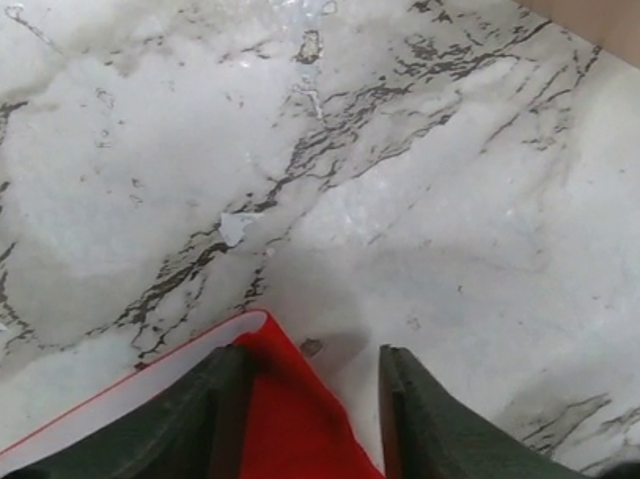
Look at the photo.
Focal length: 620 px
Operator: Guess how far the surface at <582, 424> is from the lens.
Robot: It's 0.190 m away.
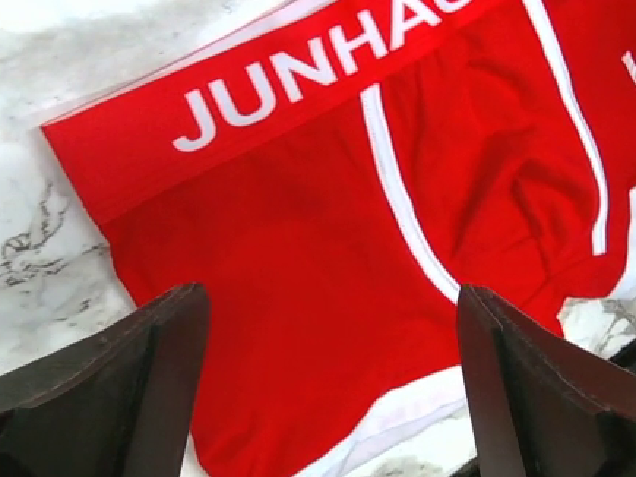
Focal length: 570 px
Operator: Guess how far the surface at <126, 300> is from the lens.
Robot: It's 0.206 m away.
